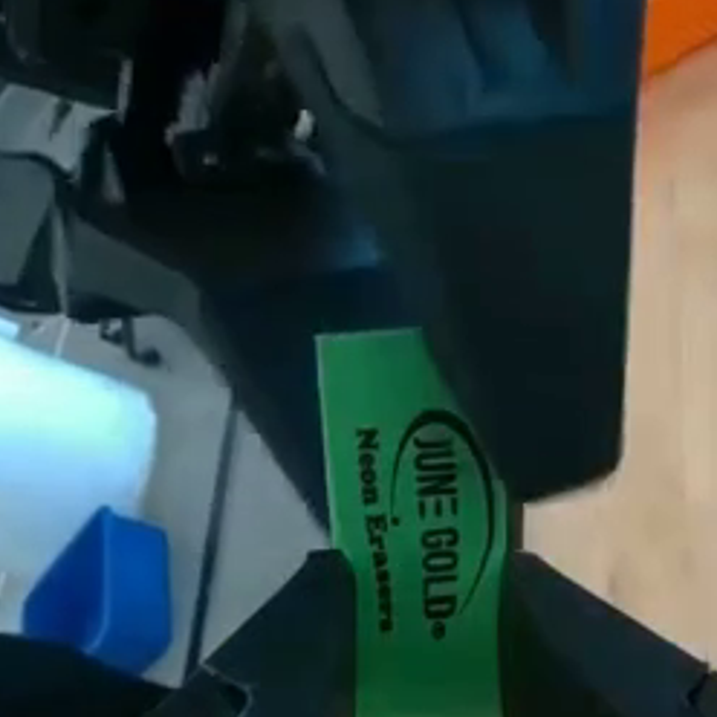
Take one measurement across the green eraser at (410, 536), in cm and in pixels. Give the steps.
Actual size ≈ 2.0 cm
Endpoints: (333, 544), (509, 528)
Size in pixels = √((509 - 333)² + (544 - 528)²) = 177 px
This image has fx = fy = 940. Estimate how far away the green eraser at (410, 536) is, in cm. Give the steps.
Depth = focal length · actual size / size in pixels = 940 · 2.0 / 177 = 10.6 cm
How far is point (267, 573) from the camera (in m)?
2.291
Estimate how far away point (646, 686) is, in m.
0.072
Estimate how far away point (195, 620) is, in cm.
249.5
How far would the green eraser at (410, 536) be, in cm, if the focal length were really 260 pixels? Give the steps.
Depth = focal length · actual size / size in pixels = 260 · 2.0 / 177 = 2.9 cm
